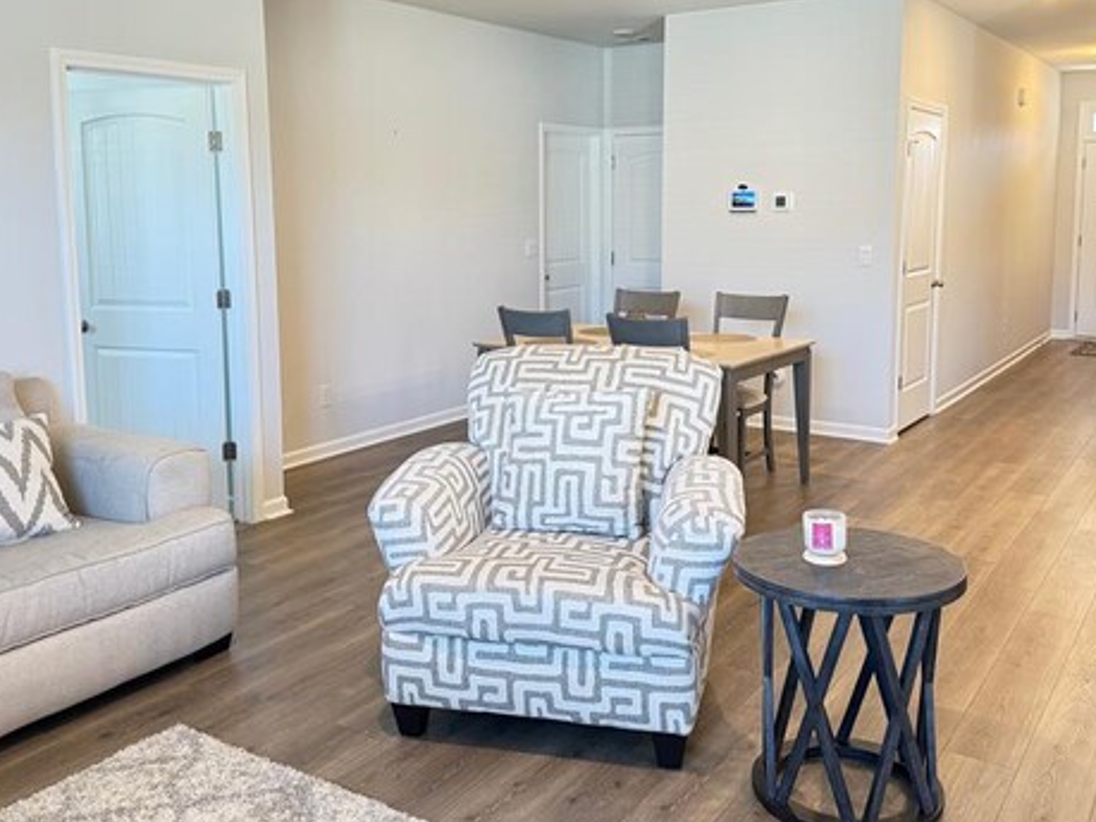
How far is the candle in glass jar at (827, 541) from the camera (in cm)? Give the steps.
Opposite edges: (824, 509), (824, 567)
Physical size ≈ 13.4 cm
Size in the image = 567 − 509 = 58 px
Focal length ≈ 1050 px
Distance from the camera = focal length × physical size / size in the image = 1050 × 13.4 / 58 = 242.6 cm
